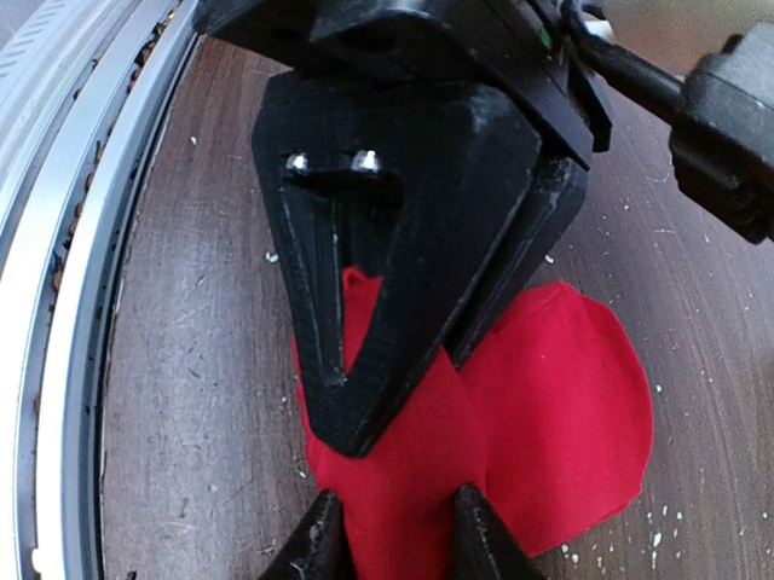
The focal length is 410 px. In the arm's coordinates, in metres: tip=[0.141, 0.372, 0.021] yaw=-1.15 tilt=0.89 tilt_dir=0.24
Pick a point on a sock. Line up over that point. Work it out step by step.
Sock: pixel (558, 399)
Spot straight below the gripper: (399, 507)
Offset right in the picture ~ 0.053 m
Offset up in the picture ~ 0.029 m
Picture right, in the arm's axes = (cos(yaw), sin(yaw)) = (cos(-1.15), sin(-1.15)) = (0.408, -0.913)
Picture up, in the arm's axes = (-sin(yaw), cos(yaw)) = (0.913, 0.408)
Move = offset right * picture right + offset up * picture up = 0.053 * (0.408, -0.913) + 0.029 * (0.913, 0.408) = (0.048, -0.037) m
New position = tip + move = (0.141, 0.372) + (0.048, -0.037) = (0.189, 0.335) m
Distance to move = sqrt(0.048**2 + (-0.037)**2) = 0.061 m
Lined up already (within 0.02 m)? 0.061 >= 0.02, so no
